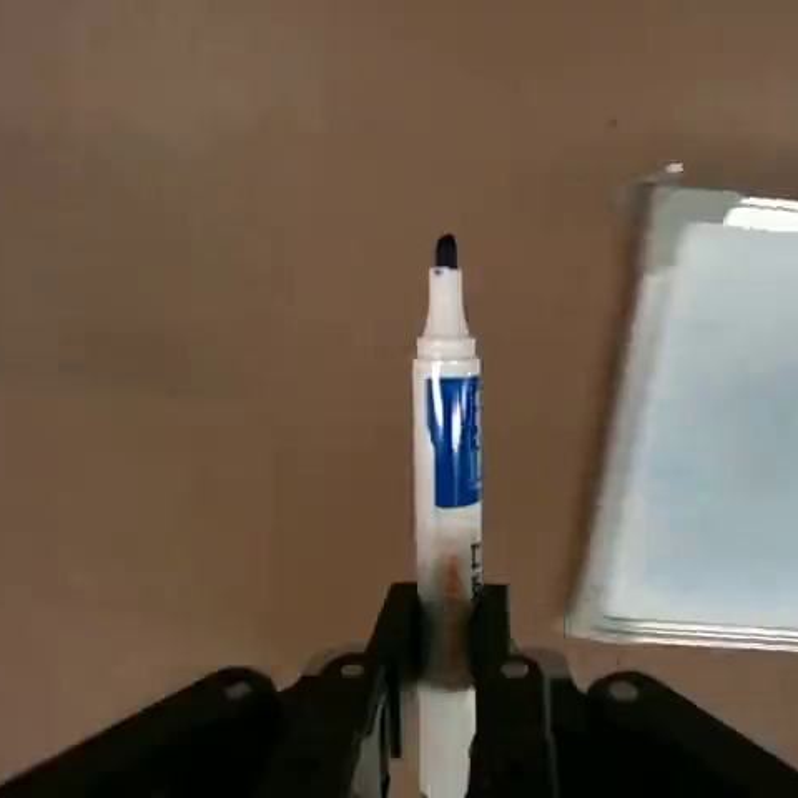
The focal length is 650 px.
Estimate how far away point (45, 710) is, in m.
0.478
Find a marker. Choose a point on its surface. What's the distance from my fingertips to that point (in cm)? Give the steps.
Where the fingertips would meet: pixel (452, 617), depth ≈ 15.6 cm
Marker: pixel (444, 364), depth ≈ 13.3 cm
Ahead = object depth − fingertip depth = 13.3 − 15.6 = -2.3 cm
Right of the fingertips ≈ 0.0 cm
Down from the fingertips ≈ -6.0 cm
Straight-line distance = √(ahead² + right² + down²) = √((-2.3)² + 0.0² + (-6.0)²) = 6.4 cm
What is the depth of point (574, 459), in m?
0.399
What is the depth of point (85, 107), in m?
0.324
